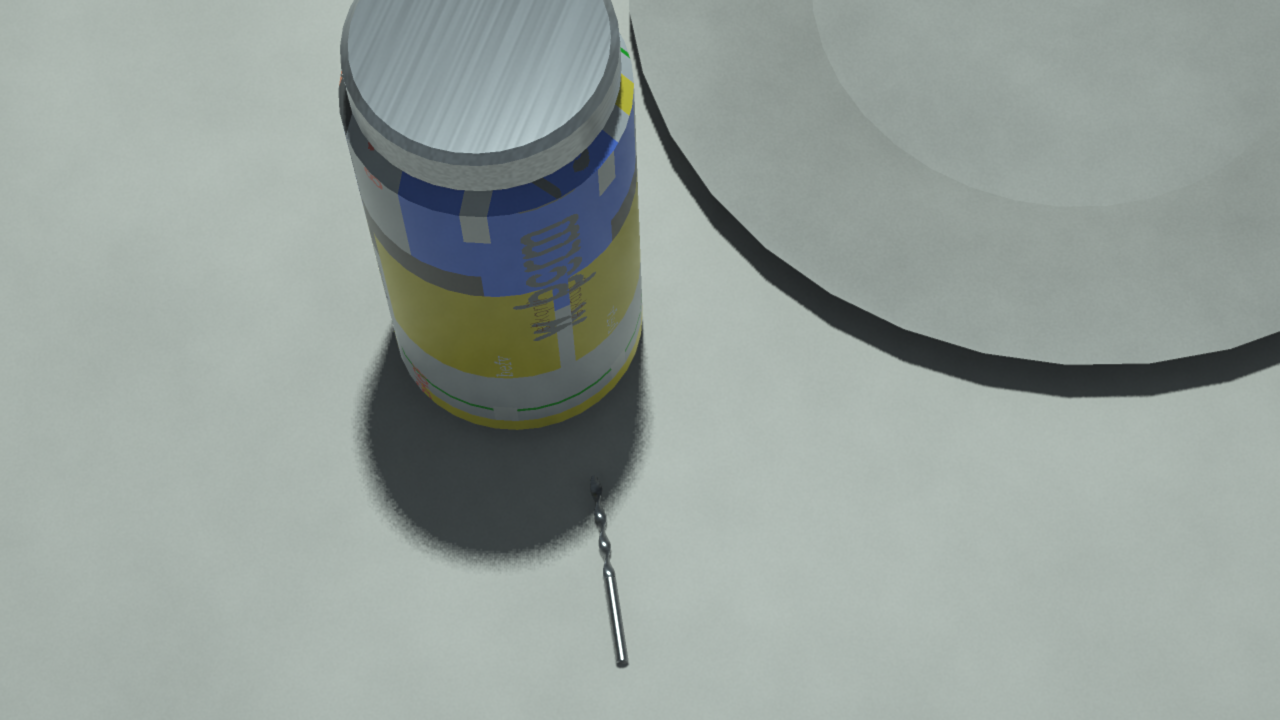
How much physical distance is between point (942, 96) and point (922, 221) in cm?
4.5

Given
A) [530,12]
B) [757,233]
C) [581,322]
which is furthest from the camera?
[757,233]

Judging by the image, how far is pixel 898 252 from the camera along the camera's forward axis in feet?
2.144

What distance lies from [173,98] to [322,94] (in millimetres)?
43

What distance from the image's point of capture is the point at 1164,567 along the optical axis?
62.6 cm

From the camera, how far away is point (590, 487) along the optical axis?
2.086 ft

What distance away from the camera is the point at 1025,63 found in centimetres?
68.8

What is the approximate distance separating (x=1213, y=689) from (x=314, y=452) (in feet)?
0.801

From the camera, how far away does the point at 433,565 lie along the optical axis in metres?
0.629

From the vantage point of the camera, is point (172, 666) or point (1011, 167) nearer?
point (172, 666)

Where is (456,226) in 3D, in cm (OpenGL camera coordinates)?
(-4.1, 3.0, -53.8)

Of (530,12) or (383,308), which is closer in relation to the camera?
(530,12)

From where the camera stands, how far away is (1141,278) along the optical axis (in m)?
0.650

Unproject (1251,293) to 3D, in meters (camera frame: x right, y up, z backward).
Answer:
(0.165, 0.018, -0.645)

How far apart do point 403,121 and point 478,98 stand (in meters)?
0.017

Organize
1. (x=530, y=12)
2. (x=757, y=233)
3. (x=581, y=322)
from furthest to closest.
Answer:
(x=757, y=233) > (x=581, y=322) > (x=530, y=12)

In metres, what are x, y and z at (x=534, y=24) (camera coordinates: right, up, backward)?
(-0.023, 0.074, -0.530)

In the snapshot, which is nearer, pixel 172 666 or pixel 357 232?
pixel 172 666

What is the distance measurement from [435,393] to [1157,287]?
197 millimetres

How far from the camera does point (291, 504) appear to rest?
0.638 m

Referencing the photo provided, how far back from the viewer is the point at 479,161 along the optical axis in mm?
517

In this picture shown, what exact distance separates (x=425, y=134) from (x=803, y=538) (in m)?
0.173

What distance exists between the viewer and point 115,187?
680 millimetres
